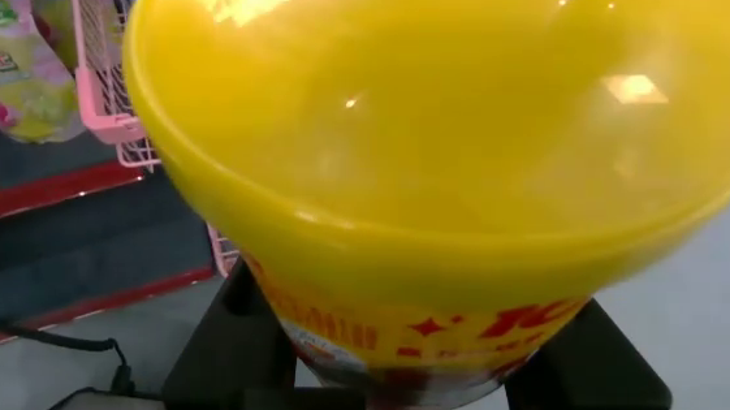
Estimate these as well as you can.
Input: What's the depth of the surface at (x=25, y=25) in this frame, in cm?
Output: 47.7 centimeters
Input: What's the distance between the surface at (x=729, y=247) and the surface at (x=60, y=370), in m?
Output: 1.713 meters
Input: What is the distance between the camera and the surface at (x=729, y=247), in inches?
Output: 47.0 inches
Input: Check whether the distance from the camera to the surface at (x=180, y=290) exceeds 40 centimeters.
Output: Yes
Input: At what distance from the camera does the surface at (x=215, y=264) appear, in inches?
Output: 38.0 inches
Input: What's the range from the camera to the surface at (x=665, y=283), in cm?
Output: 113.2 centimeters
